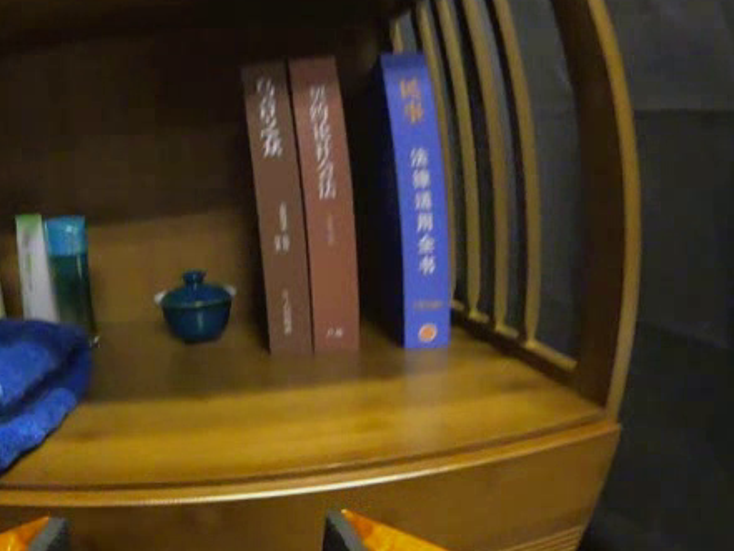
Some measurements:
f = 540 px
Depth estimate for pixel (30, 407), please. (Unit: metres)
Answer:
around 0.271 m
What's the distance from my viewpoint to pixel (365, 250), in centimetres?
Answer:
around 52.7 cm
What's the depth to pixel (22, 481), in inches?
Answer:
around 8.6 in
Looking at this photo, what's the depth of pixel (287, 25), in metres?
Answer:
around 0.552 m
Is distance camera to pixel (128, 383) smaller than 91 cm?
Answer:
yep
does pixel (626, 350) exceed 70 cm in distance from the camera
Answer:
nope
